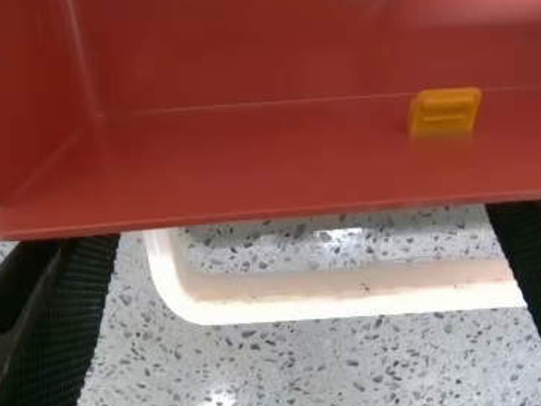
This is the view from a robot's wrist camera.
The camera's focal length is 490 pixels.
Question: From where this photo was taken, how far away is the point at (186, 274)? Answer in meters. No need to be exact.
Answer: around 0.17 m

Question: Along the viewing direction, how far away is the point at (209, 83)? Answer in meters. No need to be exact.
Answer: around 0.14 m

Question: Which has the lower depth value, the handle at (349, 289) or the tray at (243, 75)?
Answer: the tray

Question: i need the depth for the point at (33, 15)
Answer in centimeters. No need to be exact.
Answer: around 11 cm

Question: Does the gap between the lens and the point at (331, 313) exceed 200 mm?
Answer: no

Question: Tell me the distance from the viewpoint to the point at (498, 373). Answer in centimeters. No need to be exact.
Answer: around 20 cm

